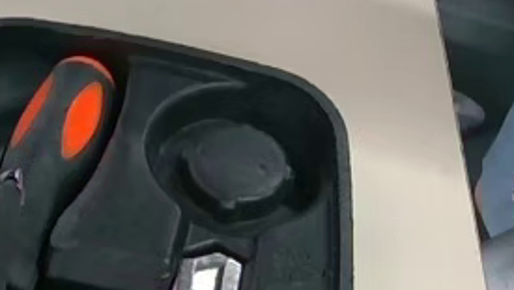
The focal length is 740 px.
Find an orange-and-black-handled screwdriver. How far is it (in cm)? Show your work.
Location: (57, 143)
Opposite edges: (6, 151), (81, 188)
Apparent size = √((81 − 6)² + (188 − 151)²) = 84 px
True size ≈ 2.5 cm
Distance = focal length × true size ÷ apparent size = 740 × 2.5 ÷ 84 = 22.0 cm
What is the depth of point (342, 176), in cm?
22.1
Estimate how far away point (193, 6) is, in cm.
31.3
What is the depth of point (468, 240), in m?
0.245
